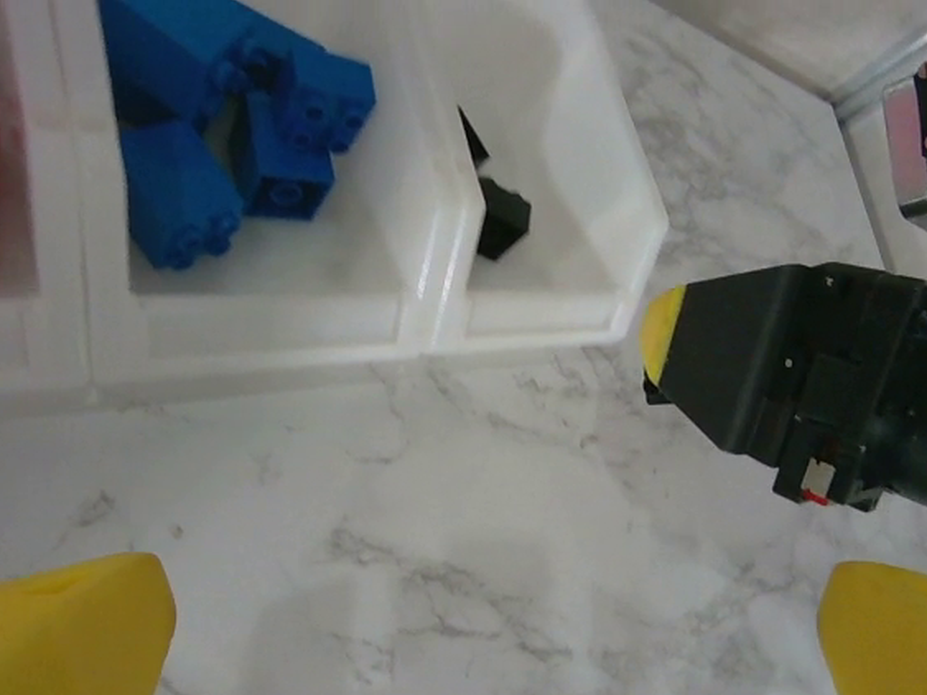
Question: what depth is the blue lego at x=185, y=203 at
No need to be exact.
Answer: 230 mm

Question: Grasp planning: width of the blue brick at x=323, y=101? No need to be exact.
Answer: 38 mm

